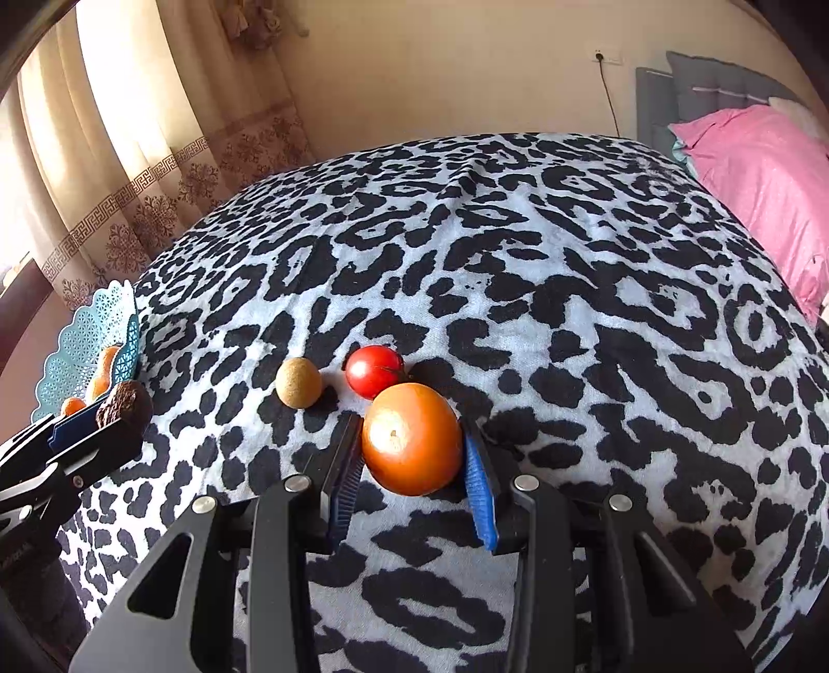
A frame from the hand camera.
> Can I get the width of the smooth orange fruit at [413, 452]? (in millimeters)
34 mm
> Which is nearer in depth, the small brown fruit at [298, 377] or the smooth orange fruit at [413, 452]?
the smooth orange fruit
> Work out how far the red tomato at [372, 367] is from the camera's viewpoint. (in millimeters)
149 mm
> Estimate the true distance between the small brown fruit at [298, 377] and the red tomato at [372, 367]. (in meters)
0.04 m
